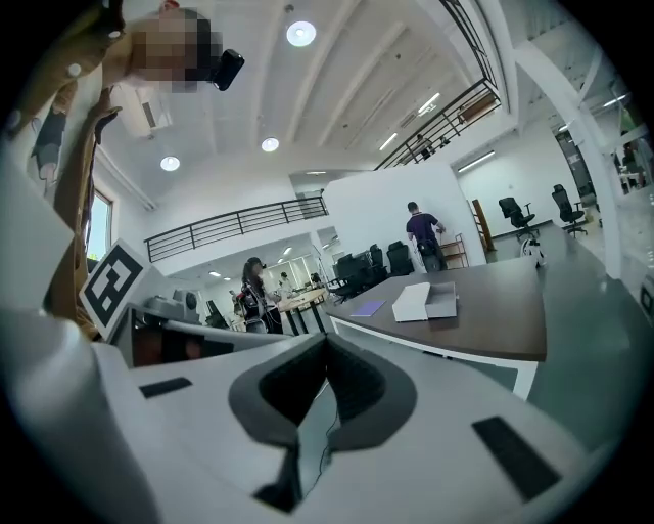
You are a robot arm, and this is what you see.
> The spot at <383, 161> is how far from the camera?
4.61 m or so.
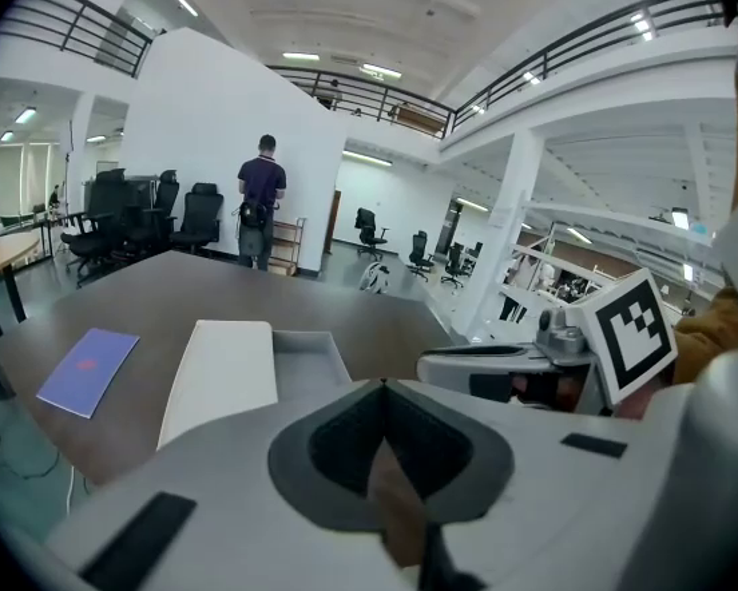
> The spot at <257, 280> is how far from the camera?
0.69 m or so.
